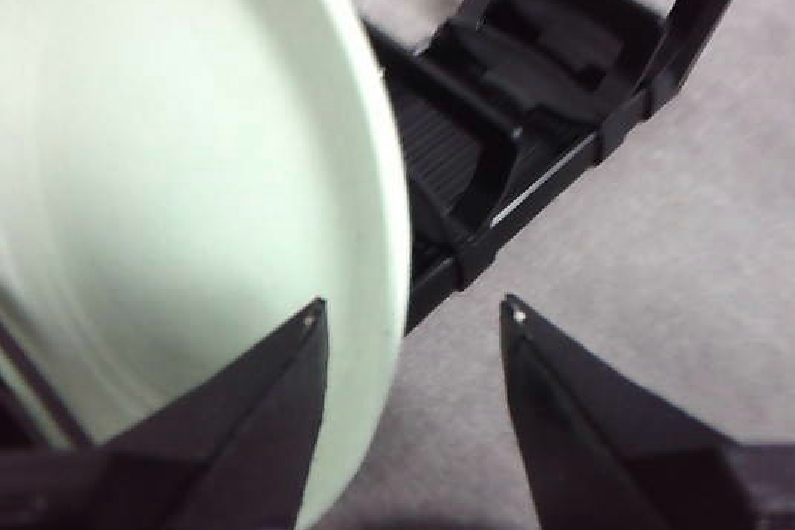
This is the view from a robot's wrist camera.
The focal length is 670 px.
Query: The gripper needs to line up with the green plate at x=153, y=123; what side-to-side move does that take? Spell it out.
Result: Left by eight centimetres
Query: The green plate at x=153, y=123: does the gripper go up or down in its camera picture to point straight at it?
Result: Up
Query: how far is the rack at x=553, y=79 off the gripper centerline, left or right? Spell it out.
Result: Right by seven centimetres
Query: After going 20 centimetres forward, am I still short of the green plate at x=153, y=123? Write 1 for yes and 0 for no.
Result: 0
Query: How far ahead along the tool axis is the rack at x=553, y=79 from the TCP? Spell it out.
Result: Twenty-four centimetres
